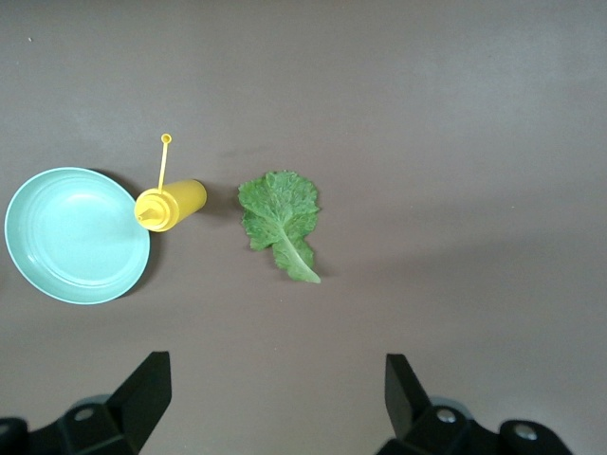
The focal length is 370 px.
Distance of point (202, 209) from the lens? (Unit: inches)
21.1
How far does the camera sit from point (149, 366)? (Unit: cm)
13.4
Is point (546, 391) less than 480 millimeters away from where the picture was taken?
No
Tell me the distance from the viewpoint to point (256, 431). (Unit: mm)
615
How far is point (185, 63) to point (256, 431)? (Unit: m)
0.585
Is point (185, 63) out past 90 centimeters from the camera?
No
